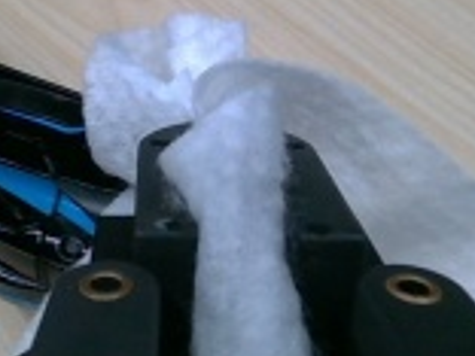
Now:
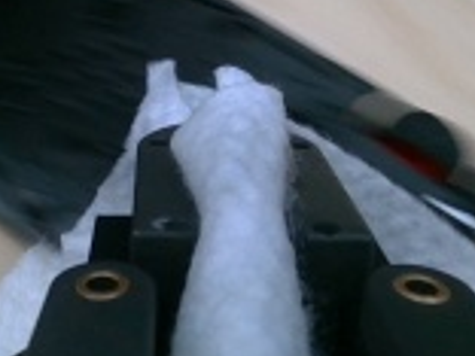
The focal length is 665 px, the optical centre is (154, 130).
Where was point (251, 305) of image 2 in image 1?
moved
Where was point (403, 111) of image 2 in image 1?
hidden
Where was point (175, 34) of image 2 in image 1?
moved
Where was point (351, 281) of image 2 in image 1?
on the gripper
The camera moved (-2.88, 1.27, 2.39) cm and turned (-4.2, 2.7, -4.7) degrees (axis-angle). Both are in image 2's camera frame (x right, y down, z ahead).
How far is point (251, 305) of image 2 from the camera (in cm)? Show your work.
In image 1: it moved, so can't triangulate
Depth by eye ≈ 7.2 cm
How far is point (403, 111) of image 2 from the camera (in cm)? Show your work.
In image 1: hidden, so can't triangulate
Depth by eye ≈ 11.1 cm
